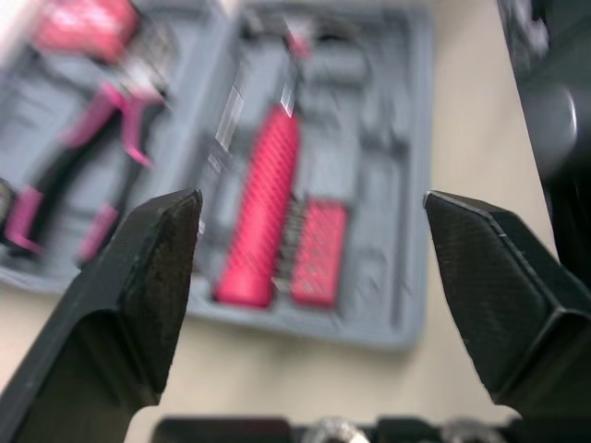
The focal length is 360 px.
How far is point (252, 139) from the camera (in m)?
0.190
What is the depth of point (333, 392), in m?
0.149
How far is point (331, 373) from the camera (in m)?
0.153
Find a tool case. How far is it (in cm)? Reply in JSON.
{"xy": [364, 156], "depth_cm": 18.7}
